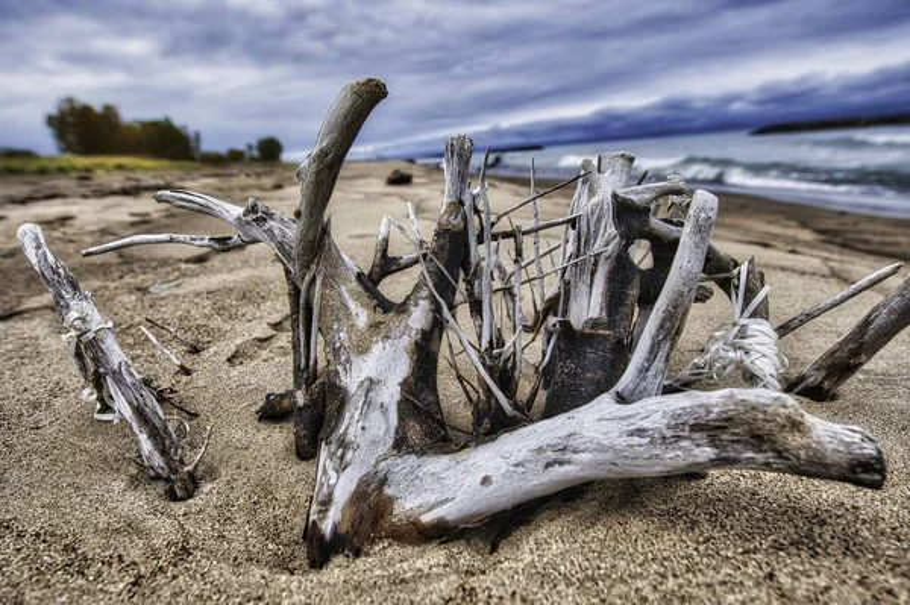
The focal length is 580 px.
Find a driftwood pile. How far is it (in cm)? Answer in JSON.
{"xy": [493, 352], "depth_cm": 85.0}
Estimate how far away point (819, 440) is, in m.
0.58
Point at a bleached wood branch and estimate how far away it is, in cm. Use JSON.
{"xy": [628, 454], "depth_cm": 64.7}
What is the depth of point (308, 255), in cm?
87.1
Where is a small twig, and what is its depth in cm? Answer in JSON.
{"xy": [172, 240], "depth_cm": 96.8}
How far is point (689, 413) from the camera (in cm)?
63.0
